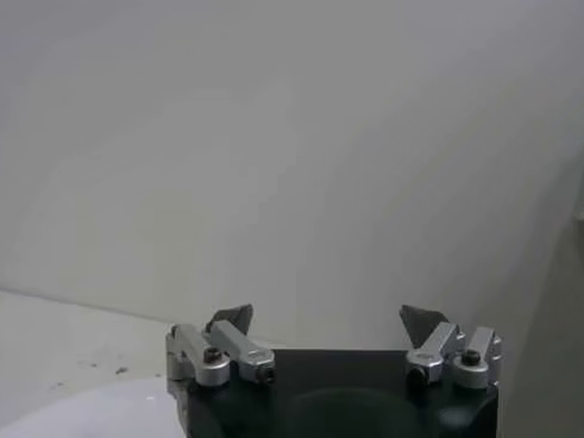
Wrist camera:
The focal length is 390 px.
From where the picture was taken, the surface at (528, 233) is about 54.2 cm away.
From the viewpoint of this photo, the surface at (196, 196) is 55.8 cm away.
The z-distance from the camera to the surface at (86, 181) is 56.3 cm.
